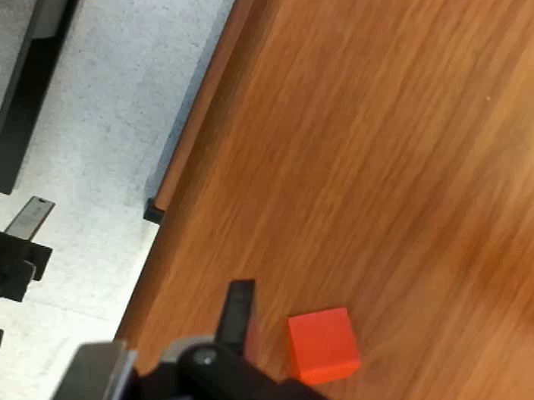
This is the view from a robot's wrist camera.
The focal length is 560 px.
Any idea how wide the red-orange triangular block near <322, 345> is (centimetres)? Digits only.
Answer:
3.1
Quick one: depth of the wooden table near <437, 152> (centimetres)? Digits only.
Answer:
25.0
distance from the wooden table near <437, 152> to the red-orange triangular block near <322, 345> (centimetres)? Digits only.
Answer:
10.2
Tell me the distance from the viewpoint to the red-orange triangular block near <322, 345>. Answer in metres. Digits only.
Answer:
0.255
